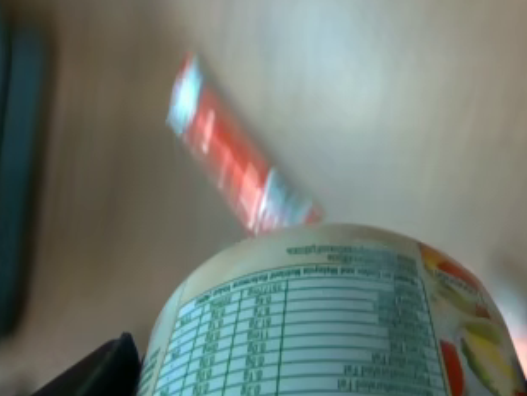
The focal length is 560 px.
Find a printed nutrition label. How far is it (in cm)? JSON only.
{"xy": [299, 388], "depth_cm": 6.5}
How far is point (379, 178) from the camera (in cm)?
30.4
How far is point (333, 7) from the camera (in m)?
0.321
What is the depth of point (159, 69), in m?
0.408
